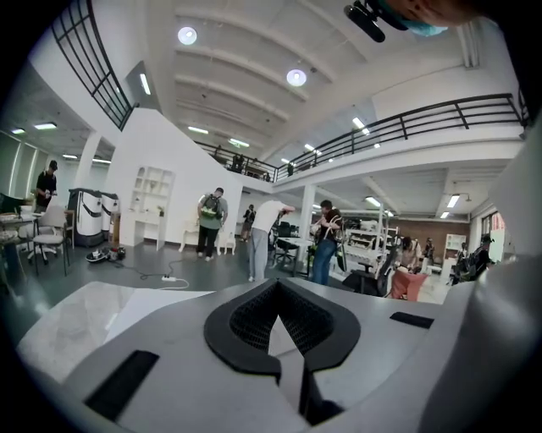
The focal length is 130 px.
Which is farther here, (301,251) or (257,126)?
(257,126)

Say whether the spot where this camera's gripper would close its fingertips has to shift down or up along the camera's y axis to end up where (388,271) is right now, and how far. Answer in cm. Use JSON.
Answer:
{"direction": "down", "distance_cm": 62.8}

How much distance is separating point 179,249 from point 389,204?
6.515 meters

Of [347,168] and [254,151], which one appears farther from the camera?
[254,151]

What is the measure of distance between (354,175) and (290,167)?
2.972 m

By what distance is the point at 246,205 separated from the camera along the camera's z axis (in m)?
5.332

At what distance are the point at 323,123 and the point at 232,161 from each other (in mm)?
3696

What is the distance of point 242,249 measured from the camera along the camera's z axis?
3.727 metres

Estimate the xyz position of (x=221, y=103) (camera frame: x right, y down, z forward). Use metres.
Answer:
(-2.251, -4.747, 4.145)

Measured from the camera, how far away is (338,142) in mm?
3260

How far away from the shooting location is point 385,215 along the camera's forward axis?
218.8cm

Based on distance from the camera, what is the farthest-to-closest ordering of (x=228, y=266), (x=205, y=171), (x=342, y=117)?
(x=342, y=117) → (x=205, y=171) → (x=228, y=266)

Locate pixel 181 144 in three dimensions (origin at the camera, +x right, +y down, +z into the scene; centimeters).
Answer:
(-232.6, -179.1, 253.9)

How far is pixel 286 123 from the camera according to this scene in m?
5.113

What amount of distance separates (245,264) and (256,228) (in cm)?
125.5

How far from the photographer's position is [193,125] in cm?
507.0

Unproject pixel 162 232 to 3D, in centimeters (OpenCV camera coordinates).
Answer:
(-253.0, 39.3, 232.1)

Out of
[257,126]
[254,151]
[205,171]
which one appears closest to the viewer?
[205,171]

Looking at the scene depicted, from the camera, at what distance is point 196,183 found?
285.5 centimetres

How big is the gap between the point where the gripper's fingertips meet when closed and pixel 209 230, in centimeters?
281.6

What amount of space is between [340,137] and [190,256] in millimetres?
4605

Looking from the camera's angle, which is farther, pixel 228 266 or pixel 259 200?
pixel 259 200

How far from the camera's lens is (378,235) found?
6.217ft

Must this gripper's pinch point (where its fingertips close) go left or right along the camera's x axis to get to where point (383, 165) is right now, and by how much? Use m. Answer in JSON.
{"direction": "right", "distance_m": 2.000}

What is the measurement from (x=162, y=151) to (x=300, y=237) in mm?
4284

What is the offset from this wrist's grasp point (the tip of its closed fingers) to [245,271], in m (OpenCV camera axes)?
(-0.574, 1.028, 2.189)

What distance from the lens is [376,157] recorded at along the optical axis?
195.2 cm
